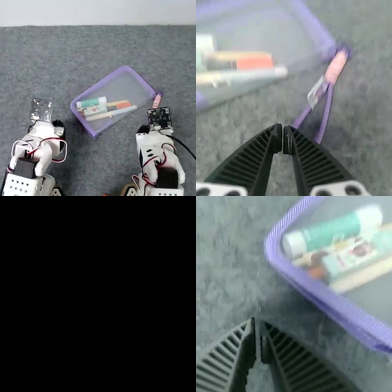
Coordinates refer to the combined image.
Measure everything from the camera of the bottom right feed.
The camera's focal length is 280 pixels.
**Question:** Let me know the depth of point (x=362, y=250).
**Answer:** ~22.4 centimetres

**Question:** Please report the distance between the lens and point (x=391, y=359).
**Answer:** ~20.4 centimetres

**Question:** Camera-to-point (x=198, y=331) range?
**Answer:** ~19.3 centimetres

